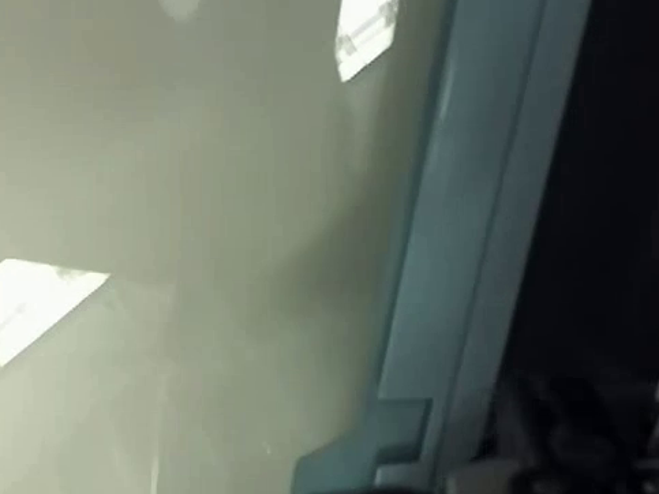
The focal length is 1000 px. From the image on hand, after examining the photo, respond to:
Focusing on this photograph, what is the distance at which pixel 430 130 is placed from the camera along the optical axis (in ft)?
0.554

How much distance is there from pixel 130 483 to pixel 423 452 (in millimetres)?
57

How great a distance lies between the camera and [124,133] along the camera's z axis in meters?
0.160

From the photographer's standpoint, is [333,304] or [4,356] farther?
[333,304]

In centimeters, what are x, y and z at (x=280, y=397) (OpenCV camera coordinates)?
(-0.9, 2.9, 18.9)

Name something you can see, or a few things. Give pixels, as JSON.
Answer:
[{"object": "glass door", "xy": [29, 164]}]

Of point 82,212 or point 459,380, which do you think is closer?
point 82,212

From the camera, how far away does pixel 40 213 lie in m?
0.159

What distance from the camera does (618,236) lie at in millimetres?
186

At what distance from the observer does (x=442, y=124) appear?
0.551 ft

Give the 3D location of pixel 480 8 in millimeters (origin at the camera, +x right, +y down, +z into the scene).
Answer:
(24, -38, 162)

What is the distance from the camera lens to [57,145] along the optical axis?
156mm

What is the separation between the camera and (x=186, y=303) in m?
0.175

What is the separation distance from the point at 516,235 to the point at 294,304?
4.2 centimetres

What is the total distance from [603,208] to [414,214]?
0.038 m

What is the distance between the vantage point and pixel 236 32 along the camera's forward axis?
6.33 inches
